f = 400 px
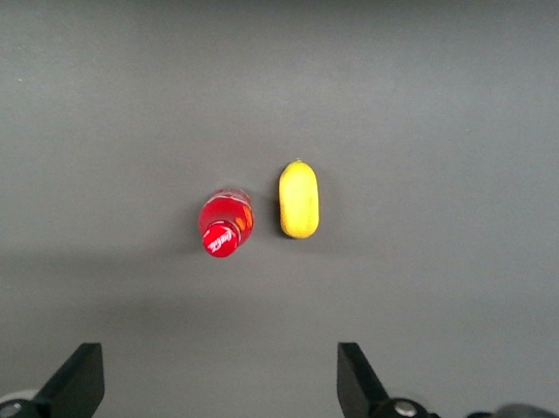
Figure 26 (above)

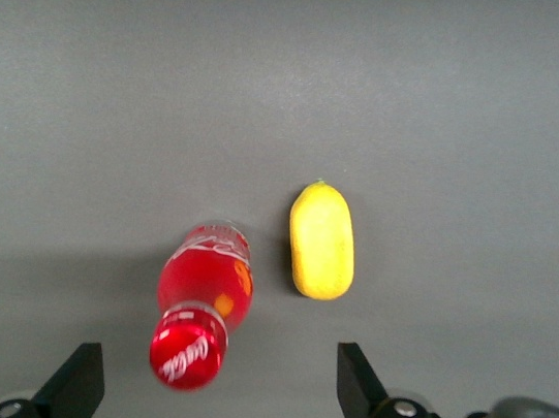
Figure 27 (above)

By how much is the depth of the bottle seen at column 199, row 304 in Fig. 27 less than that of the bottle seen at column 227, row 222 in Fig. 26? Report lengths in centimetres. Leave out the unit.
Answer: 16
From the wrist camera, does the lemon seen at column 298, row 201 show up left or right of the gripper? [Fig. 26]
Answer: right
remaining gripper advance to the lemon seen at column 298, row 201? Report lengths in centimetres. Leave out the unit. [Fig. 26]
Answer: 29
